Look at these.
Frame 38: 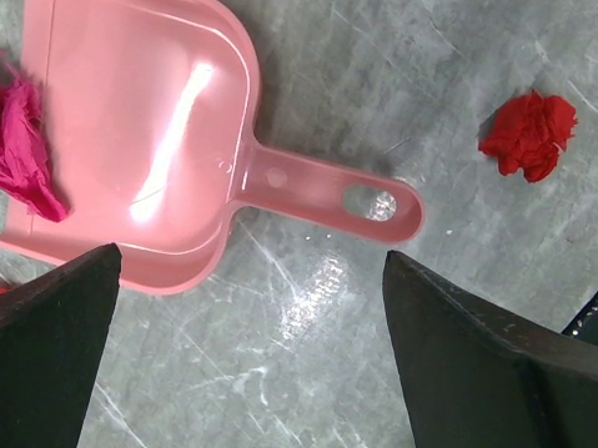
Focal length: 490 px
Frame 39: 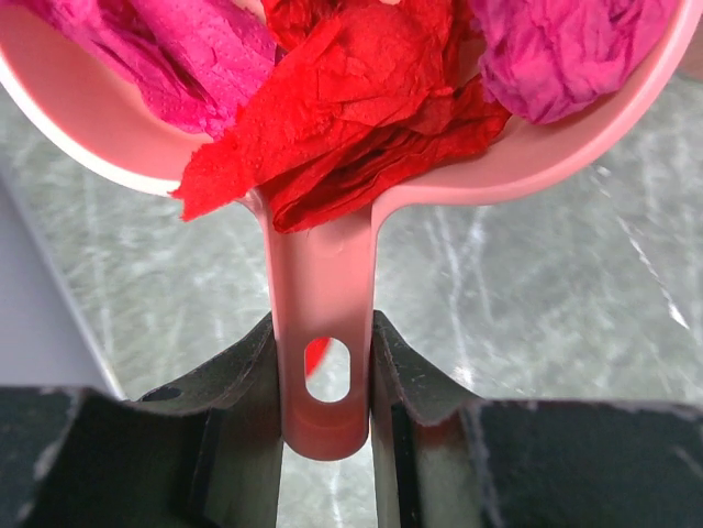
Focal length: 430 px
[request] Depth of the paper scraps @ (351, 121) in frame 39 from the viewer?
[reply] 0.085 meters
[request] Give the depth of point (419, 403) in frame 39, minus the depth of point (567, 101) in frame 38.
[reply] -0.142 meters
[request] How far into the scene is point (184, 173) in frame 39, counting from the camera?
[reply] 0.089 meters
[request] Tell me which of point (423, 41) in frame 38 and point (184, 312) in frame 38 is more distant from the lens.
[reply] point (184, 312) in frame 38
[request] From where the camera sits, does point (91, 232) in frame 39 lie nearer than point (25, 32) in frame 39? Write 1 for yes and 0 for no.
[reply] 0
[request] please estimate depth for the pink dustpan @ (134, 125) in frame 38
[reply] 0.238 meters
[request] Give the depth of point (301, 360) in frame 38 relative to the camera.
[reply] 0.272 meters
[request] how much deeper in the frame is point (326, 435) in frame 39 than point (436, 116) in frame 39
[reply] 0.031 meters
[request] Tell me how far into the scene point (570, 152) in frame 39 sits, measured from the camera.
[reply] 0.090 meters
